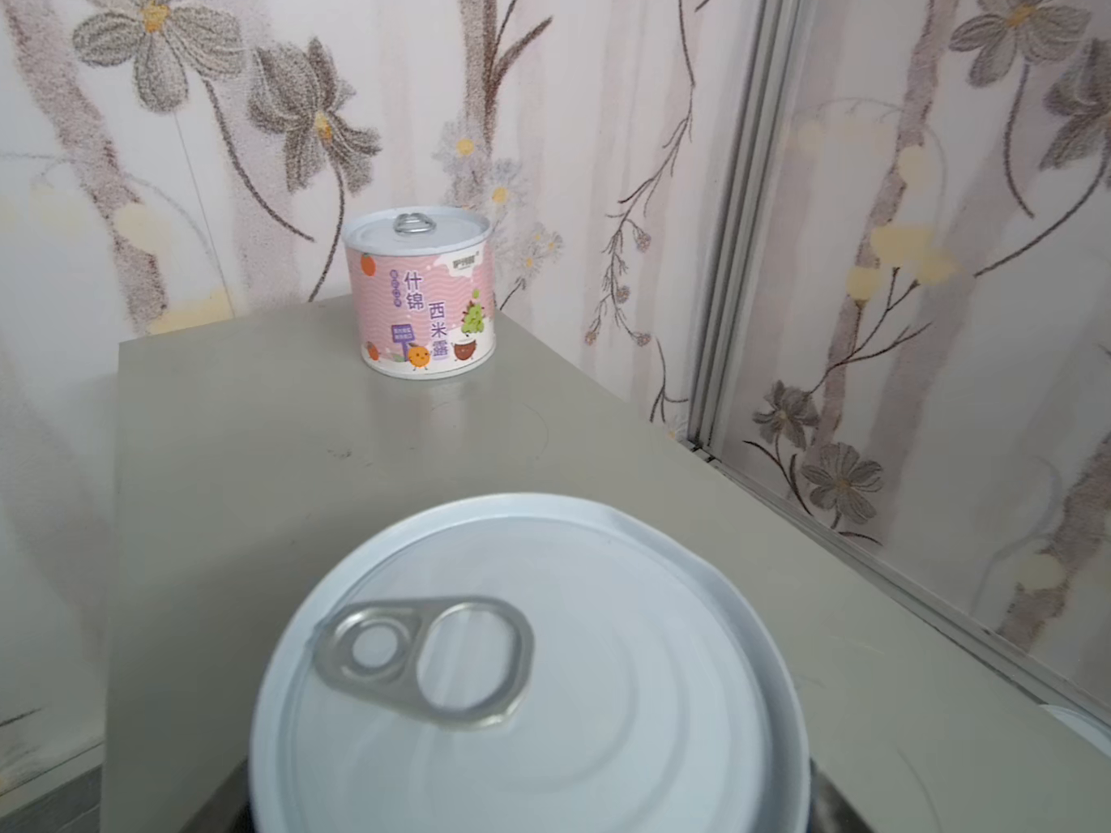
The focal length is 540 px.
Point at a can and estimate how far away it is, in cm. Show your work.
Pixel: (532, 728)
Endpoints: (257, 700), (796, 700)
Size in pixels = 796 - 257 = 539 px
Physical size ≈ 7.5 cm
Distance from the camera = focal length · physical size / size in pixels = 540 · 7.5 / 539 = 7.5 cm
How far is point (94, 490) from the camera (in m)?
0.424
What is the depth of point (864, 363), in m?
0.650
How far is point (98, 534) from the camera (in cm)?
43.7
